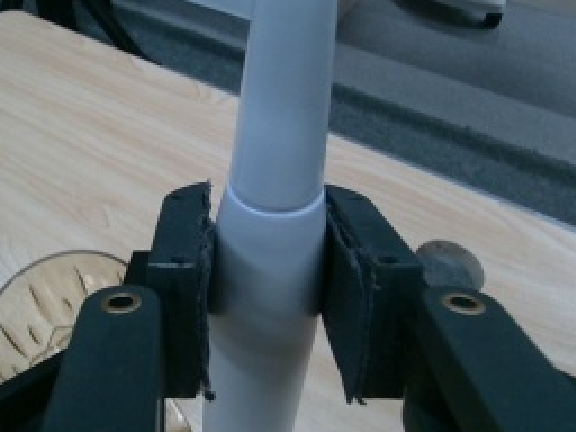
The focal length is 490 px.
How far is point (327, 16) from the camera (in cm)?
7.3
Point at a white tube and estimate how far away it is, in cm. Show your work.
Position in the image: (271, 219)
Edges: (226, 189), (323, 197)
Span in the image = sqrt((323 - 226)^2 + (197 - 189)^2) = 97 px
True span ≈ 1.7 cm
Distance from the camera = focal length * true span / span in the image = 490 * 1.7 / 97 = 8.6 cm
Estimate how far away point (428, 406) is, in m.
0.068
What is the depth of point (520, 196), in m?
1.169
